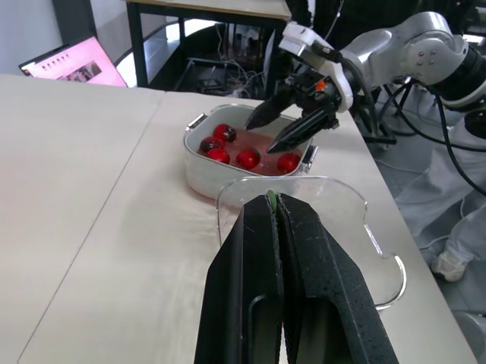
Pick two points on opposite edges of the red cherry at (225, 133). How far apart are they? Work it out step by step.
Real size ≈ 3.1 cm
Edge pixels: (216, 128), (235, 138)
Size in the image = √((235 - 216)² + (138 - 128)²) = 21 px
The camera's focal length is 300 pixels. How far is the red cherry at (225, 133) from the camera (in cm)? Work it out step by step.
Depth = focal length × real size / size in the image = 300 × 3.1 / 21 = 44.3 cm
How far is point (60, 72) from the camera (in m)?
0.838
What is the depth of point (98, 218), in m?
0.350
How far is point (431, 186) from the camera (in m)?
1.164
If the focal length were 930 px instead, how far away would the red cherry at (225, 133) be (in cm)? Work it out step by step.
Depth = focal length × real size / size in the image = 930 × 3.1 / 21 = 137.3 cm
